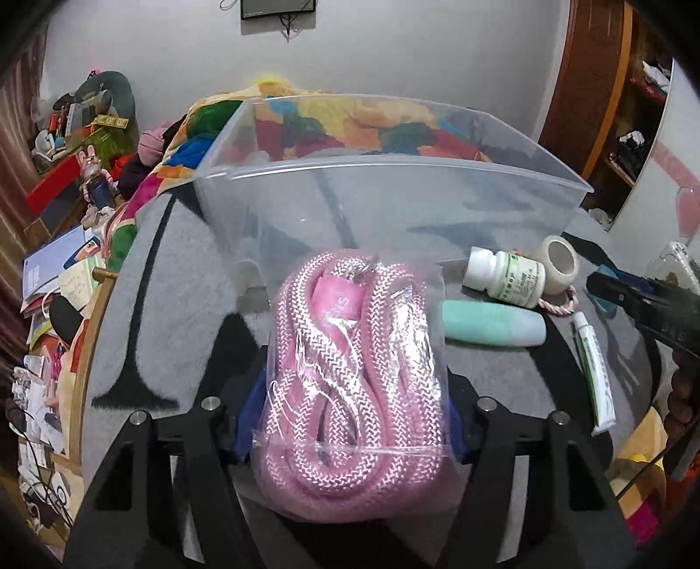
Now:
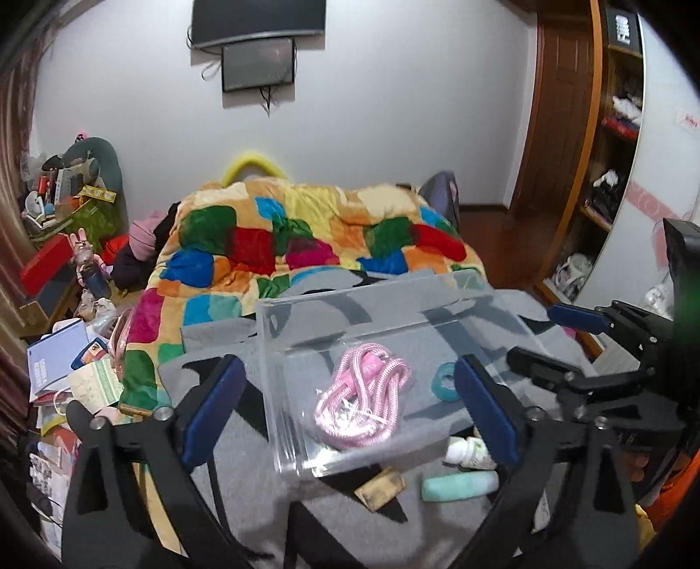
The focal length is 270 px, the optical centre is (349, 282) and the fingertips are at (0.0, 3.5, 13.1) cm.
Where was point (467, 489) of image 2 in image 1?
[502, 326]
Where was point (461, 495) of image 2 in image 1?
[494, 335]
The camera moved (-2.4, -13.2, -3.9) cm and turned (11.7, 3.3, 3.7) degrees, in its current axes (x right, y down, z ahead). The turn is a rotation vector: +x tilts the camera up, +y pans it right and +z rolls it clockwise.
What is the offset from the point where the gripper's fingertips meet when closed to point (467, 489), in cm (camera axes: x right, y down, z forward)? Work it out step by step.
In image 1: (502, 326)
Lens distortion: too large to triangulate
Depth ~ 16.2 cm
Right of the camera ~ 10.0 cm
Down from the camera ~ 17.5 cm
From the fingertips = (right, down, depth) - fingertips = (10.0, 17.5, 16.2) - (0.0, 3.5, 13.1) = (10.0, 14.0, 3.1) cm
Between the fingers? no
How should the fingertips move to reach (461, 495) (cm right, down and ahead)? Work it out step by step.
In image 1: (494, 335)
Lens distortion: too large to triangulate
Depth ~ 15.9 cm
Right of the camera ~ 9.4 cm
Down from the camera ~ 17.9 cm
From the fingertips = (right, down, depth) - fingertips = (9.4, 17.9, 15.9) - (0.0, 3.5, 13.1) = (9.4, 14.4, 2.8) cm
Between the fingers? no
